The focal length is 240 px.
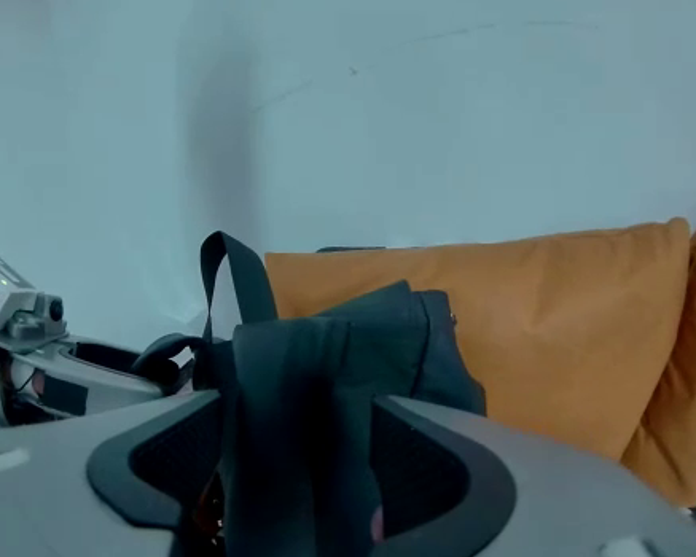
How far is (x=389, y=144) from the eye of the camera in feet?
1.079

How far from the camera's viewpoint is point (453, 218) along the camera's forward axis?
0.349 meters

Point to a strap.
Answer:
[252,282]

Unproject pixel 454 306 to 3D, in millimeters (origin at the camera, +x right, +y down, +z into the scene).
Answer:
(107, 27, 237)

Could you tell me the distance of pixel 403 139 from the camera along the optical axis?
318 mm

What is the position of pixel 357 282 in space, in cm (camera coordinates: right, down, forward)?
(1.1, 0.5, 28.5)

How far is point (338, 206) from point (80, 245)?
0.917m

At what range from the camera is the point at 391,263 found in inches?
11.14

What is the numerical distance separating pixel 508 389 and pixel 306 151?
1.400 ft

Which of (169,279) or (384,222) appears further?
(169,279)

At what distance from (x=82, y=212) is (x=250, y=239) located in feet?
2.355

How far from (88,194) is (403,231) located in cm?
104.7

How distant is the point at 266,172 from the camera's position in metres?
0.427

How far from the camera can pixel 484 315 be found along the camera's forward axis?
22.5 centimetres

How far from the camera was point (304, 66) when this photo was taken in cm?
29.9

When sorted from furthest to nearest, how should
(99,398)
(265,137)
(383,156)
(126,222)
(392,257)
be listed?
(126,222)
(265,137)
(383,156)
(392,257)
(99,398)

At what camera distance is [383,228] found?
0.404 metres

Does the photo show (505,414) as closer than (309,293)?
Yes
